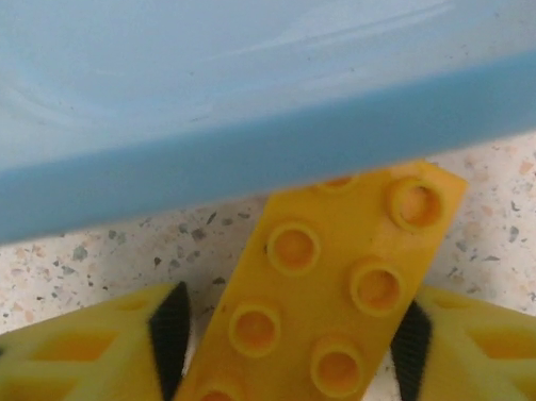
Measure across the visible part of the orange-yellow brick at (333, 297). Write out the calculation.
True size ≈ 3.1 cm
Opposite edges: (243, 252), (395, 328)
Apparent size = √((395 - 243)² + (328 - 252)²) = 170 px
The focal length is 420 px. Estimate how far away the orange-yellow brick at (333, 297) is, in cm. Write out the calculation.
Distance = focal length × true size / apparent size = 420 × 3.1 / 170 = 7.7 cm
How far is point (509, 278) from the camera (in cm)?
9.2
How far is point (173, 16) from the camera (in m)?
0.093
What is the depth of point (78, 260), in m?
0.098
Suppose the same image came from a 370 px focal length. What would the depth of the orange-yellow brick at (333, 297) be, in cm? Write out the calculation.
Distance = focal length × true size / apparent size = 370 × 3.1 / 170 = 6.7 cm
